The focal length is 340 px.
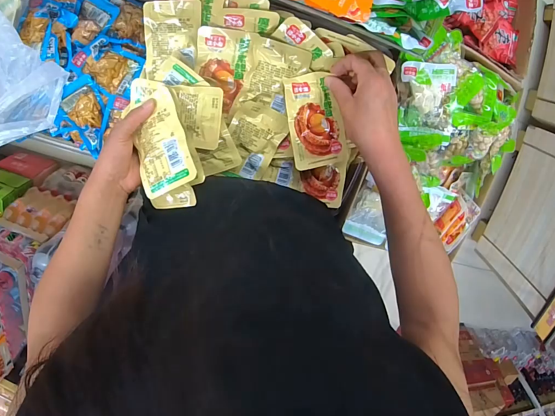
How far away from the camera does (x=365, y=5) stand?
28.5cm

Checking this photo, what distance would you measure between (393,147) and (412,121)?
0.12 meters

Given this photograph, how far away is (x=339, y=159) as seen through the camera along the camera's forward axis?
42.7 cm

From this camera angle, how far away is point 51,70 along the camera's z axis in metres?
0.26

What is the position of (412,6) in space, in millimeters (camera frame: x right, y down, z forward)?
(166, -226, 315)

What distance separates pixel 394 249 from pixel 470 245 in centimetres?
146.4

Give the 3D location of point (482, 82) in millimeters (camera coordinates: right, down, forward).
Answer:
(293, -164, 379)

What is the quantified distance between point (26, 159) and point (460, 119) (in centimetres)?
157.1

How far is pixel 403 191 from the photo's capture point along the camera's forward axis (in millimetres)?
336

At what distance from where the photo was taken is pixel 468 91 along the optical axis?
386mm

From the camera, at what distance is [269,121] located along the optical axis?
1.341 ft

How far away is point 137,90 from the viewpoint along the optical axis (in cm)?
36.3

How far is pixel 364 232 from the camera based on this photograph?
0.51m

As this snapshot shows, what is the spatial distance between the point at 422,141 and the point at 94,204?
430mm

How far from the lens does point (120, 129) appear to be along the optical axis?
0.35 meters

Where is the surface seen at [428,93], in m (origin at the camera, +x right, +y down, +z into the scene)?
(0.202, -0.143, 0.390)
